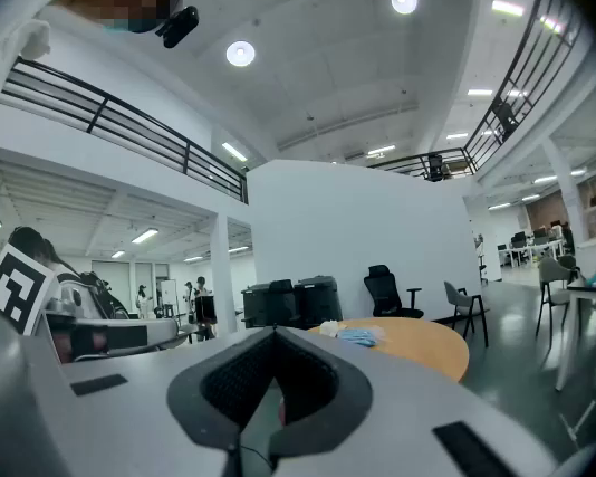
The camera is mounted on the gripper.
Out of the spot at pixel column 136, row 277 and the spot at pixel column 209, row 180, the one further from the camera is the spot at pixel column 136, row 277.
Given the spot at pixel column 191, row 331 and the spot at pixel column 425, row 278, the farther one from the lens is the spot at pixel column 425, row 278.
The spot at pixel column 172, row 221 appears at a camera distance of 2.91 meters.
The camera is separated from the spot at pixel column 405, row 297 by 2.30 meters.
